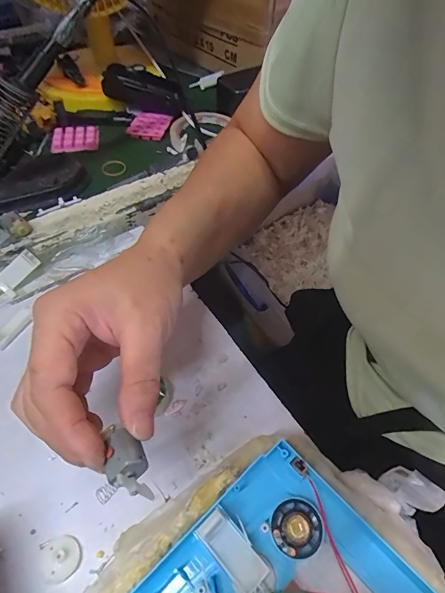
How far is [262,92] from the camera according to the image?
11.47 inches

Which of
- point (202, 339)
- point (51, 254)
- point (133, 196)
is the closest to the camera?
point (202, 339)

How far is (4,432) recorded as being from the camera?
27.6 cm

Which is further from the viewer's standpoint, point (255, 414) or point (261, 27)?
point (261, 27)

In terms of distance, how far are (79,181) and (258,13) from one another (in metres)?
0.34

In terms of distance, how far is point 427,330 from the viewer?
0.21m

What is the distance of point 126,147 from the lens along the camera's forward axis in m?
0.49

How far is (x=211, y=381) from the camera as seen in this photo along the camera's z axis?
30.5 cm

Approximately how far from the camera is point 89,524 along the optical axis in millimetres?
245

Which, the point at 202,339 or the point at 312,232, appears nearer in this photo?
the point at 202,339

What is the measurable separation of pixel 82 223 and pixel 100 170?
10.8cm

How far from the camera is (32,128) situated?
488 millimetres

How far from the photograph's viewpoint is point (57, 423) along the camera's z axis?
0.17 m

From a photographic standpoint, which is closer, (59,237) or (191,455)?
(191,455)

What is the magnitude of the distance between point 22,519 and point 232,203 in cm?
27.2

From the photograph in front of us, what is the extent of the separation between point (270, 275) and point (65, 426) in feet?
2.77

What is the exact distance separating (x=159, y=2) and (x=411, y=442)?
0.69 metres

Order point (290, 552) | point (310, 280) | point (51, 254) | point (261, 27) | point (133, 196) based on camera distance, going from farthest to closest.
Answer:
point (310, 280) → point (261, 27) → point (133, 196) → point (51, 254) → point (290, 552)

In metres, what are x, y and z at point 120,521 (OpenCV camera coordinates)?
(-0.067, 0.147, 0.246)

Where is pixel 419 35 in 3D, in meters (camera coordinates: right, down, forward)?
(0.089, -0.118, 0.170)

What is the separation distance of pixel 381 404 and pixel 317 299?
143 mm

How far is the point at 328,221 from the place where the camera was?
3.646 ft

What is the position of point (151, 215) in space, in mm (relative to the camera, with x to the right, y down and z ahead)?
(-80, -91, 423)
